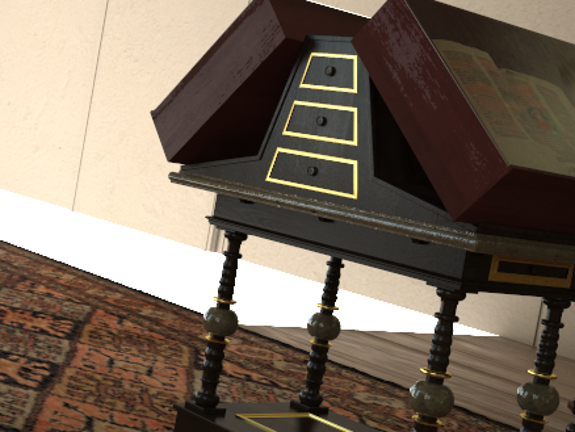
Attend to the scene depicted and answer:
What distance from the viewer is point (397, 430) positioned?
6.20 m

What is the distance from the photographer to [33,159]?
17416 millimetres

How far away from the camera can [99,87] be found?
1615cm

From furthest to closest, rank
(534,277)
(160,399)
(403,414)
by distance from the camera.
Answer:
(403,414) > (160,399) > (534,277)

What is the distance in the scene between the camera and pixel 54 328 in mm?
7130

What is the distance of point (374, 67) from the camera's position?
13.5 ft

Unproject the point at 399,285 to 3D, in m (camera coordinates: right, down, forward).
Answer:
(1.13, 0.71, 12.08)

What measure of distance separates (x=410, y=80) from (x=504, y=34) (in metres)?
0.60

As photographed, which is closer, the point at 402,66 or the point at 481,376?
the point at 402,66

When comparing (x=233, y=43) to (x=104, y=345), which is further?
(x=104, y=345)

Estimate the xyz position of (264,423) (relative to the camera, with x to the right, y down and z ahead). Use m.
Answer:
(-0.10, 0.88, 4.99)

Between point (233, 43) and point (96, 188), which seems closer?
point (233, 43)

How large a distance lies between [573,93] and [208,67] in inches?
55.8

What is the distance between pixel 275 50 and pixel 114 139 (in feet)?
37.8

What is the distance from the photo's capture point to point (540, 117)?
4.08 meters

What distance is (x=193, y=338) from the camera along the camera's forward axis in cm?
776

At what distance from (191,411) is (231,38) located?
1575mm

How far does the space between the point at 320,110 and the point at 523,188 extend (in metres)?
0.92

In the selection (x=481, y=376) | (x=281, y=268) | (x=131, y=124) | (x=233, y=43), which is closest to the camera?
(x=233, y=43)

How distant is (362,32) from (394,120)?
0.36 meters

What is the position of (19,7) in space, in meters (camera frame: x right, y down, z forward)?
(-4.27, -3.33, 18.16)

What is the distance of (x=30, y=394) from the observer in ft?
17.7

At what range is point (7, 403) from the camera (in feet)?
16.8
